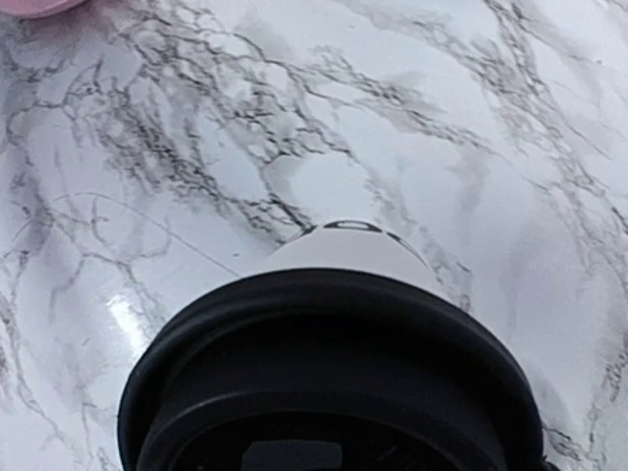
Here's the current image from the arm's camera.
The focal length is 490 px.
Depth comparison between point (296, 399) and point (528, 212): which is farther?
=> point (528, 212)
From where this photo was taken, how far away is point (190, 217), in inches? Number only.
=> 11.7
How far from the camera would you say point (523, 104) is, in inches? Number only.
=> 10.8
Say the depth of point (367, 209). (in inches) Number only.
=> 11.0
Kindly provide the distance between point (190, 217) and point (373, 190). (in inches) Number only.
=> 4.4
